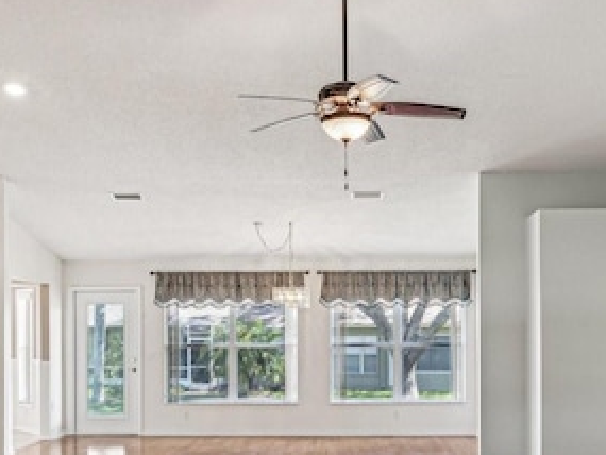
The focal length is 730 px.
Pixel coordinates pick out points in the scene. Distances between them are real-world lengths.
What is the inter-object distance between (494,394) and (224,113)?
349 cm

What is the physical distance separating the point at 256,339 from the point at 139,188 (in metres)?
3.01

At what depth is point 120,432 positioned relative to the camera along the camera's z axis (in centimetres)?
921

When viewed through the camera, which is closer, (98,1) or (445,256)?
(98,1)

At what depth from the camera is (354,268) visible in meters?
9.24

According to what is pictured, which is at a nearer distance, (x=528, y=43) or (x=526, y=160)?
(x=528, y=43)

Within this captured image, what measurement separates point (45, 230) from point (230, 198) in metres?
2.41

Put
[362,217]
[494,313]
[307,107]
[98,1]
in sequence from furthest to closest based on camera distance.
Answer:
[362,217]
[494,313]
[307,107]
[98,1]

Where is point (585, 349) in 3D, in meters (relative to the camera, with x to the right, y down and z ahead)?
(2.45, 1.07, 6.13)

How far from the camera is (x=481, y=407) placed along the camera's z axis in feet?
21.6

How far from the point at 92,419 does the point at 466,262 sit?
5233mm

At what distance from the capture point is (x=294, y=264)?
9.30 meters

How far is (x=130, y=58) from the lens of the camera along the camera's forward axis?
16.6 feet

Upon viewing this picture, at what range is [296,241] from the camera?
8.88 metres

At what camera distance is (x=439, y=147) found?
6.29m

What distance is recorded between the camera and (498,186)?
22.5ft

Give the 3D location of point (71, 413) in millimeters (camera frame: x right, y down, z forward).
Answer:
(-2976, 2411, 9216)

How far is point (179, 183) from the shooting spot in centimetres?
710

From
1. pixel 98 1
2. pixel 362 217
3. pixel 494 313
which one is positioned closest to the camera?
pixel 98 1

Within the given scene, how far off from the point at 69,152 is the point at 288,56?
2.45 meters

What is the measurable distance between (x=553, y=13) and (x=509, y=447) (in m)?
3.86

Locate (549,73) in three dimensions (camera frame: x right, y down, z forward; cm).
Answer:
(176, -108, 527)
